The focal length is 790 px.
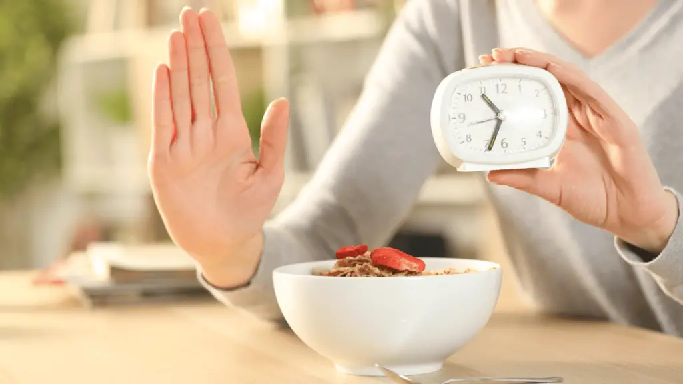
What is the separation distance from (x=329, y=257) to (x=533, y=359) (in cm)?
40

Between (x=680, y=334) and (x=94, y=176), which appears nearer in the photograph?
(x=680, y=334)

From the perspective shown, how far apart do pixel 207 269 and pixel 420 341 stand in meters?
0.32

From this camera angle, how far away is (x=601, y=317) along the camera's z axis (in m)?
1.04

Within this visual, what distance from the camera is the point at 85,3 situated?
399cm

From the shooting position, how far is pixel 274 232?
3.20ft

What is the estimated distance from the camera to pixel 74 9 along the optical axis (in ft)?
12.9

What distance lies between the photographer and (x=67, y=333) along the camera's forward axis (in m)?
0.93

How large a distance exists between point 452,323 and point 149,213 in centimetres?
237

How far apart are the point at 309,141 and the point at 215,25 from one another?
6.15ft

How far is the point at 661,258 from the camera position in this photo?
2.51ft

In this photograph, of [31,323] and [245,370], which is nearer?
[245,370]

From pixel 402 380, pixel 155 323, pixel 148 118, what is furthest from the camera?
pixel 148 118

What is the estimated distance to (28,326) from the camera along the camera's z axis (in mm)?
983

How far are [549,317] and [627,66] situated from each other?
1.14ft

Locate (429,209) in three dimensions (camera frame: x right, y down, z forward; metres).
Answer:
(0.32, 0.06, 2.86)

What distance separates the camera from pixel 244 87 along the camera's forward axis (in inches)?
118

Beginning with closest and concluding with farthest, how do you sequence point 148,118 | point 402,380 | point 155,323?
point 402,380 → point 155,323 → point 148,118

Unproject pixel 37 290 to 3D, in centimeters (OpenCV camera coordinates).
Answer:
(-51, 16, 131)

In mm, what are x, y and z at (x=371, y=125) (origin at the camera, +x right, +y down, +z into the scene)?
(45, -100, 1176)

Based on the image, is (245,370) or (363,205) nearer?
(245,370)

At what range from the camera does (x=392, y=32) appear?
50.7 inches

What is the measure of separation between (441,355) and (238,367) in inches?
7.5
